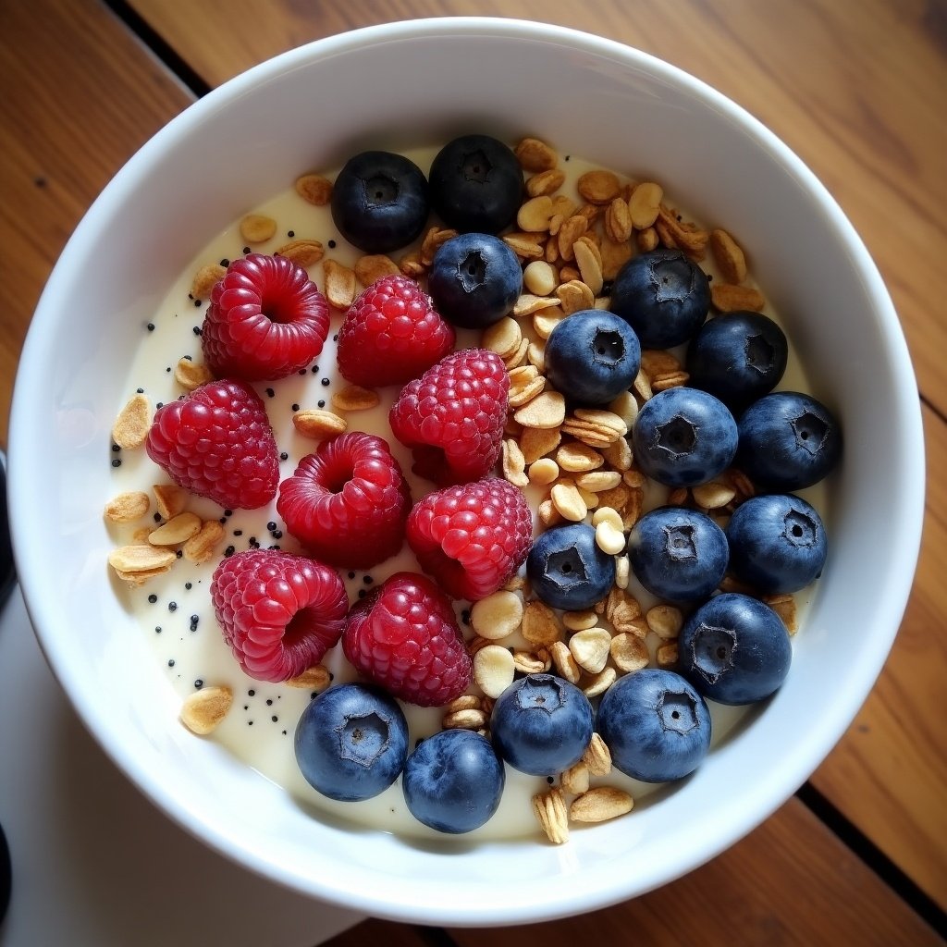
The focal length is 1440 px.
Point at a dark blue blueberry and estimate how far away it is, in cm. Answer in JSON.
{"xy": [655, 725], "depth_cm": 21.6}
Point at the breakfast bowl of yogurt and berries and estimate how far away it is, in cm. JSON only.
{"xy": [467, 469], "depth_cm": 21.8}
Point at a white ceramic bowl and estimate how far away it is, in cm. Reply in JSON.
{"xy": [434, 111], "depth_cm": 22.9}
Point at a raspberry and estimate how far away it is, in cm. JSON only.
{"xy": [408, 641], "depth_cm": 21.2}
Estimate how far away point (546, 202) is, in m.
0.233
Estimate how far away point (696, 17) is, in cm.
24.6
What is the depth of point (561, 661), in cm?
22.4
